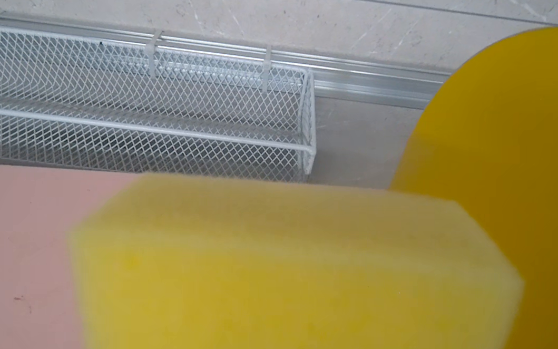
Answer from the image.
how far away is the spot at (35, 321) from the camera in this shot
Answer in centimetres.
roughly 15.4 cm
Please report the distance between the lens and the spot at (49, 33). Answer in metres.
roughly 0.322 m
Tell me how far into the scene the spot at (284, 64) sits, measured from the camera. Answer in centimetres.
roughly 32.8 cm
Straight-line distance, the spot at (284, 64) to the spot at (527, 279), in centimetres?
roughly 25.5 cm
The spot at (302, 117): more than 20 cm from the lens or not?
yes
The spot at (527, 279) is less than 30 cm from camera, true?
yes
